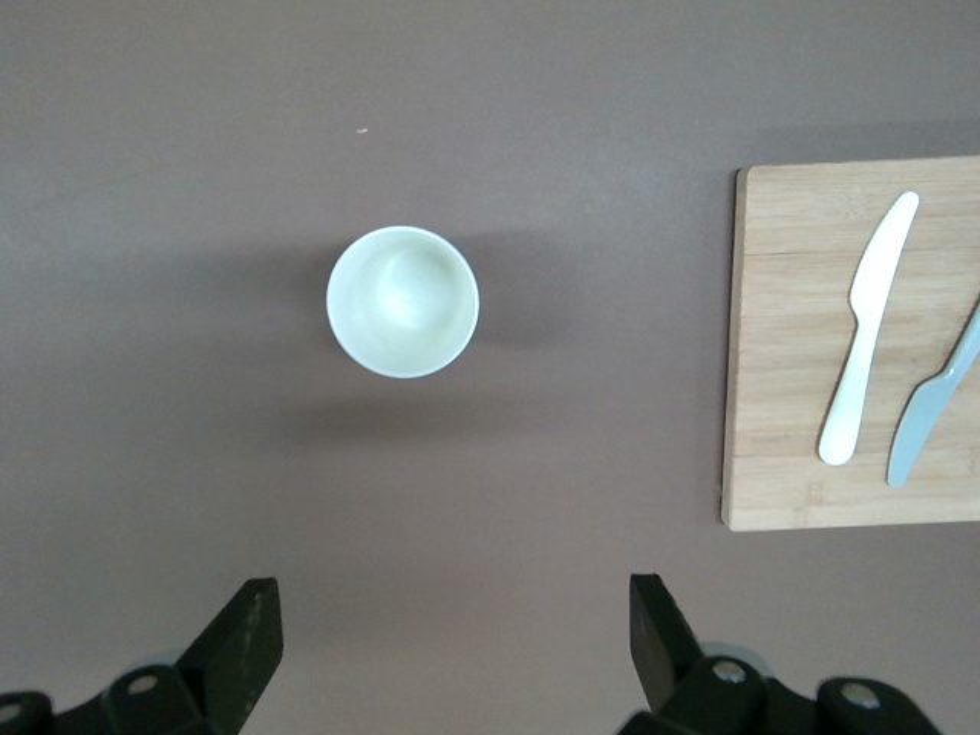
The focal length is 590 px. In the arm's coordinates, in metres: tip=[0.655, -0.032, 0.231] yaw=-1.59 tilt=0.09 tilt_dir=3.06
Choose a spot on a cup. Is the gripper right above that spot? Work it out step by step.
Cup: at (403, 297)
Where the gripper would land: (475, 387)
Error right in the picture: about -0.044 m
Error up in the picture: about 0.060 m
Picture right, in the arm's axes = (cos(yaw), sin(yaw)) = (cos(-1.59), sin(-1.59)) = (-0.019, -1.000)
Picture up, in the arm's axes = (-sin(yaw), cos(yaw)) = (1.000, -0.019)
Move = error right * picture right + error up * picture up = -0.044 * (-0.019, -1.000) + 0.060 * (1.000, -0.019) = (0.061, 0.043) m
New position = tip + move = (0.655, -0.032) + (0.061, 0.043) = (0.716, 0.011) m
Length of the move = sqrt(0.061^2 + 0.043^2) = 0.075 m
Lined up (within 0.02 m)? 0.075 >= 0.02, so no
